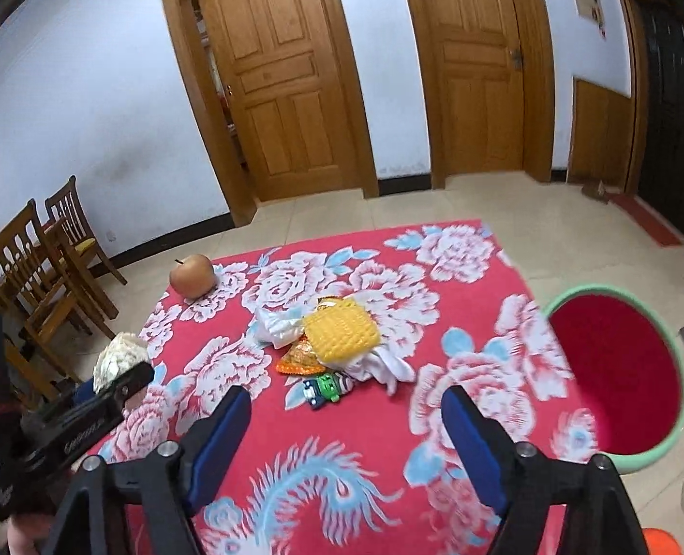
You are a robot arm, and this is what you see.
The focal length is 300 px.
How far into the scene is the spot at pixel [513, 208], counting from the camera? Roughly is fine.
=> About 1.5 m from the camera.
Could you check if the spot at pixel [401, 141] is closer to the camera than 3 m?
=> Yes.
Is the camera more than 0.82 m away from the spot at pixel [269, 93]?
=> Yes.
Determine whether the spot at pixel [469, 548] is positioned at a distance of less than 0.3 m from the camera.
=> Yes.
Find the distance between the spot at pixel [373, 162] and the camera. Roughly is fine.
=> I'd say 1.7 m.
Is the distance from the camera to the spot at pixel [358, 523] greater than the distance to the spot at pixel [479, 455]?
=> Yes.
